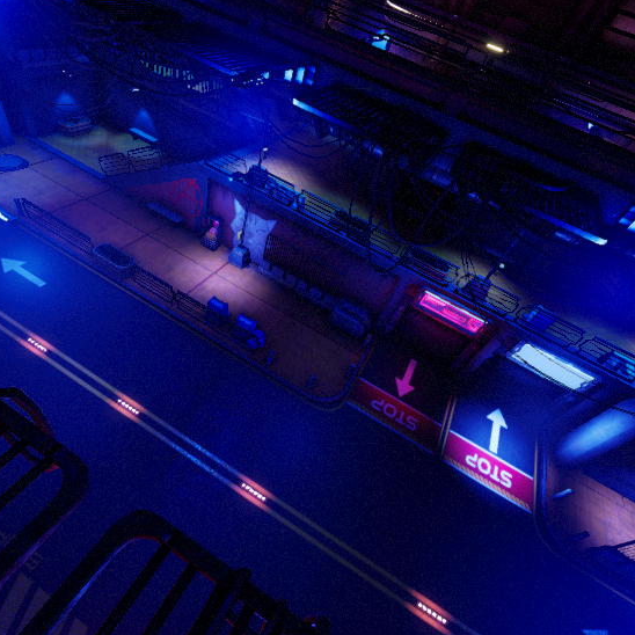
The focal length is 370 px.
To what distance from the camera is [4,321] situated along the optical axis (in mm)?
16035

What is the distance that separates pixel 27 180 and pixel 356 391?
2399cm

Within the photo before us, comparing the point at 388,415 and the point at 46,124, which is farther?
the point at 46,124

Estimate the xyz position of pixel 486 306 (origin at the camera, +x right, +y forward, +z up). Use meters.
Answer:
(8.04, 18.15, 0.51)

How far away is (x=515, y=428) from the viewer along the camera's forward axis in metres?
20.0

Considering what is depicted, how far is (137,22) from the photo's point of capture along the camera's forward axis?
11348mm

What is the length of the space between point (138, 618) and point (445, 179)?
16033mm

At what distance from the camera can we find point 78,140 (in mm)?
27034

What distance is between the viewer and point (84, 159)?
2562cm

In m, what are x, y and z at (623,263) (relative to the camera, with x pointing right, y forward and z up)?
(8.37, 10.55, 1.47)

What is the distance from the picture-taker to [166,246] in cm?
2197

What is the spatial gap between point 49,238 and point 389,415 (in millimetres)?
20567

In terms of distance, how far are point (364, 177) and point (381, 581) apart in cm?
2165

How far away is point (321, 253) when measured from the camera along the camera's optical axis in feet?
67.5

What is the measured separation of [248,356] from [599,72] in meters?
19.3

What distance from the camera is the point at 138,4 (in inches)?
373

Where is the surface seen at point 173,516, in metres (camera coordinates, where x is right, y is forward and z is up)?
(-5.14, 12.86, -7.05)

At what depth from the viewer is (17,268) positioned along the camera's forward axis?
59.6 ft

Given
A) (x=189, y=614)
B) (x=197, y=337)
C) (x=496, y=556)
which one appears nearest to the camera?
(x=189, y=614)

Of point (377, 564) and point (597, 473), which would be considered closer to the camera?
point (377, 564)

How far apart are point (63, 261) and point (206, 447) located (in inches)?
516

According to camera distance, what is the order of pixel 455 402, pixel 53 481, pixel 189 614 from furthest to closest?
pixel 455 402 → pixel 53 481 → pixel 189 614

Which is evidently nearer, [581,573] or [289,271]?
[581,573]
